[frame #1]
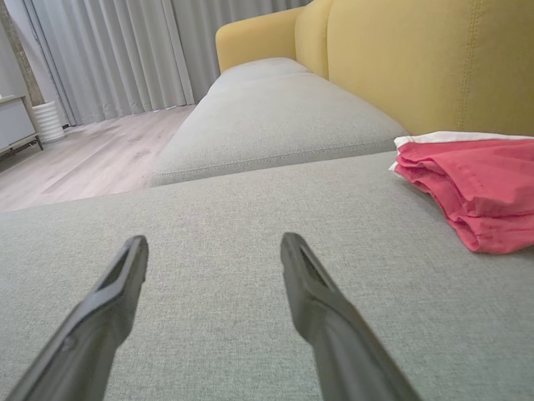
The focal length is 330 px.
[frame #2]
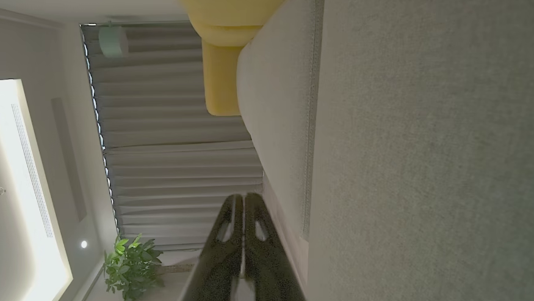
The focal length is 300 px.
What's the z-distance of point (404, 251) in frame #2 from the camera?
It's roughly 0.2 metres from the lens.

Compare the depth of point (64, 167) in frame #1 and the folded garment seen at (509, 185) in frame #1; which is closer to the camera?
the folded garment seen at (509, 185) in frame #1

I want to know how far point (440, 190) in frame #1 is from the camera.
0.3 metres.

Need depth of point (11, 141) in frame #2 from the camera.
Roughly 2.5 metres from the viewpoint.

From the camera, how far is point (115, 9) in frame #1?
Depth: 3.2 metres.

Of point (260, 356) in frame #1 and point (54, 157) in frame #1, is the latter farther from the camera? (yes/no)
yes

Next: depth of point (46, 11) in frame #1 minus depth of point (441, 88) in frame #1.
Around 2.5 metres deeper.

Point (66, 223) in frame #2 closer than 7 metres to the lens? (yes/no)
yes

